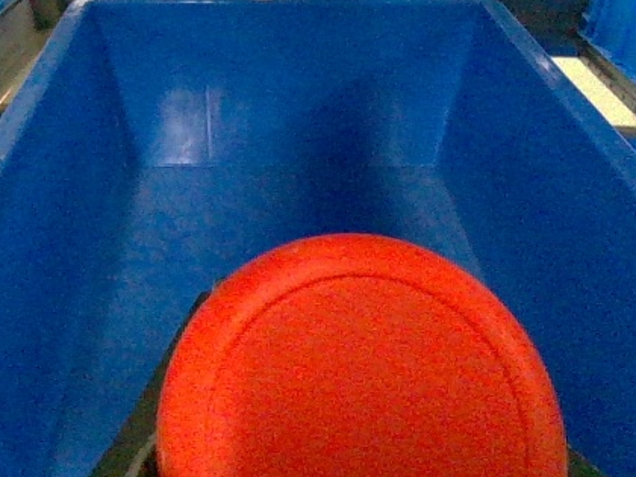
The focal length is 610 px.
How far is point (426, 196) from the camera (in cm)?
56.8
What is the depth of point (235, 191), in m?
0.579
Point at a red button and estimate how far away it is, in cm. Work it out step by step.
Pixel: (362, 385)
Endpoints: (164, 381), (550, 381)
Span in pixels = 550 − 164 = 386 px
Actual span ≈ 4.1 cm
Distance from the camera = focal length × actual span ÷ span in pixels = 610 × 4.1 ÷ 386 = 6.5 cm
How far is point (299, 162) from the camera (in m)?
0.604
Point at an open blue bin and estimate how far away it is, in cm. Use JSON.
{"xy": [28, 183], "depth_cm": 35.2}
